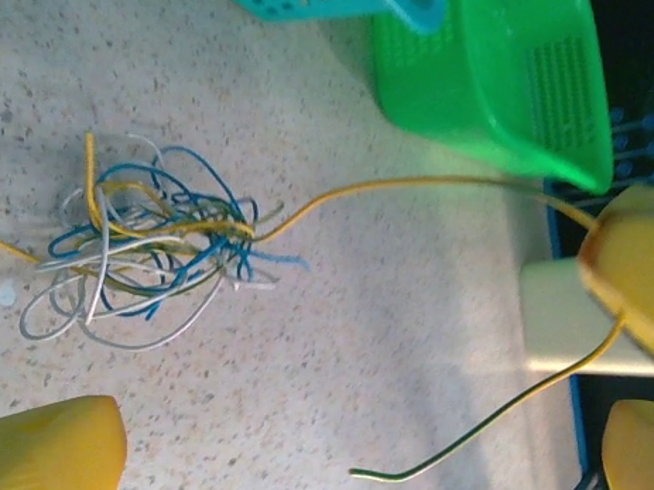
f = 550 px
<question>Does the point at x=151, y=300 sit beyond the 44 centimeters mark from the camera? (yes/no)</question>
<answer>No.</answer>
<question>Does the point at x=219, y=37 sit beyond the 14 centimeters mark from the camera? (yes/no)</question>
<answer>Yes.</answer>
<question>Does the point at x=315, y=489 sit beyond the 60 centimeters mark from the camera? (yes/no)</question>
<answer>No.</answer>
<question>Does the point at x=271, y=156 sit beyond the 20 centimeters mark from the camera? (yes/no)</question>
<answer>Yes.</answer>
<question>Does the point at x=171, y=411 sit beyond the 10 centimeters mark from the camera? (yes/no)</question>
<answer>Yes.</answer>
<question>Does the point at x=643, y=57 sit beyond the 30 centimeters mark from the camera? (yes/no)</question>
<answer>Yes.</answer>
<question>distance camera the point at x=578, y=463
Measure in centimetres. Reply in plain English.</question>
<answer>Close to 68.4 centimeters.</answer>
<question>How far would I have to move to get from the point at x=219, y=37 to the point at x=643, y=57 in a straight line, in centimetres? Reply in plain English.</question>
<answer>Just about 61.9 centimeters.</answer>
